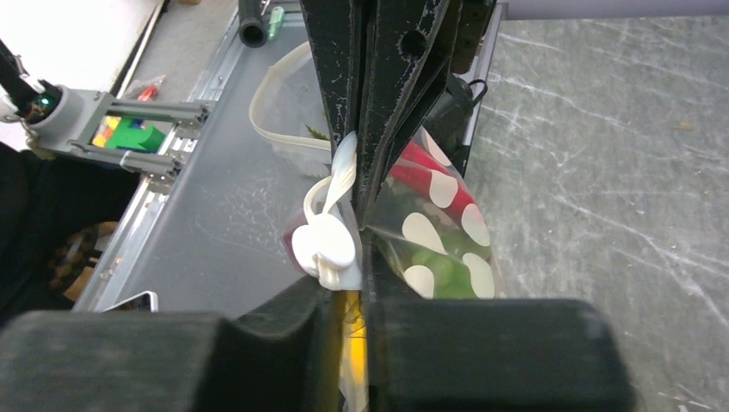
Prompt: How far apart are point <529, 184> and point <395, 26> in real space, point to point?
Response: 43 cm

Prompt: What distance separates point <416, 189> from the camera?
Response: 20 cm

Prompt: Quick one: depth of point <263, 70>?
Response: 74 cm

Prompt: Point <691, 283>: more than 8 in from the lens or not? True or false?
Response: true

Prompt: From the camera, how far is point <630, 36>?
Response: 53 cm

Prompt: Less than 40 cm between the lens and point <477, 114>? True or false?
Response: false

